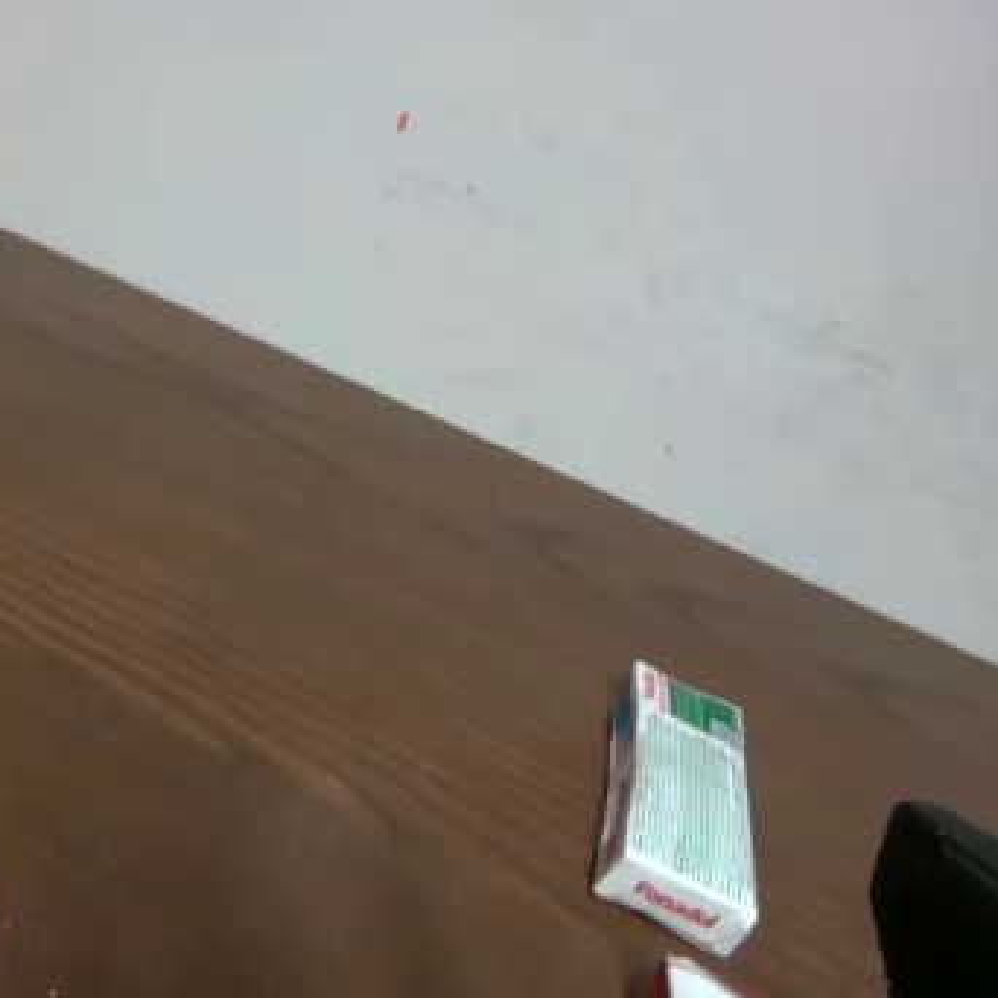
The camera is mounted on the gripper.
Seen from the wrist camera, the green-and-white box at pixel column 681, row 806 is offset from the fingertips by 9.9 cm to the right.
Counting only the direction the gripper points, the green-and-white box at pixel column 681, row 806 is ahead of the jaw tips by 18.8 cm.
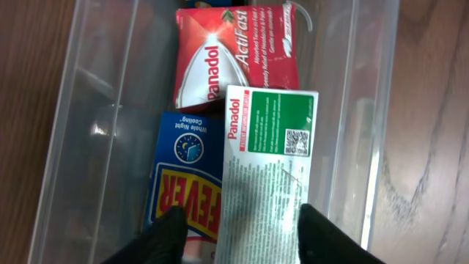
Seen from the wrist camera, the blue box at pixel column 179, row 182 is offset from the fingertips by 3.7 cm to the left.
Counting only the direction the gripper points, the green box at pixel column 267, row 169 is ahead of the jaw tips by 3.2 cm.
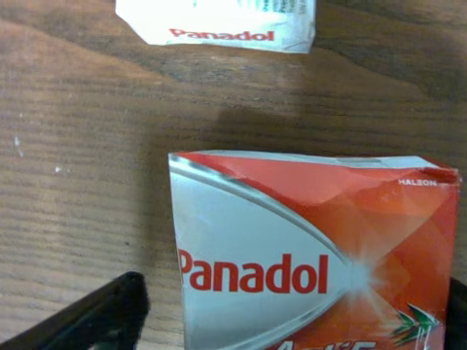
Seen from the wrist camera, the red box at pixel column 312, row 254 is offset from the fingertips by 0.9 cm to the right.
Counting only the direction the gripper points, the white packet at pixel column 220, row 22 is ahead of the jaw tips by 1.7 cm.
